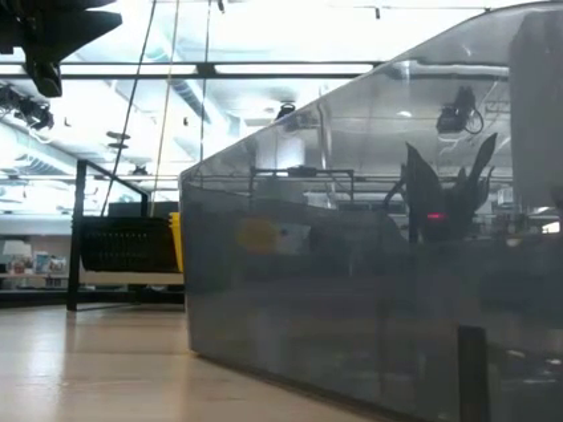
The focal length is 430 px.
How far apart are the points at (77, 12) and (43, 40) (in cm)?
4.1
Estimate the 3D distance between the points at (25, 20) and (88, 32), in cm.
5.0
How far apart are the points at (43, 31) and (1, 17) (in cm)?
3.2
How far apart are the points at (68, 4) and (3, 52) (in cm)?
7.9
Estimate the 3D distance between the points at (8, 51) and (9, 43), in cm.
0.7
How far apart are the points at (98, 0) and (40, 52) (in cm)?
8.1
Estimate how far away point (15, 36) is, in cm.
39.3
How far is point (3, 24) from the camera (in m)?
0.388
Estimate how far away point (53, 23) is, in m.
0.403
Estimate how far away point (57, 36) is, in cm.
40.0
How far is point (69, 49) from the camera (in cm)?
40.9
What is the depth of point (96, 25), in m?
0.407
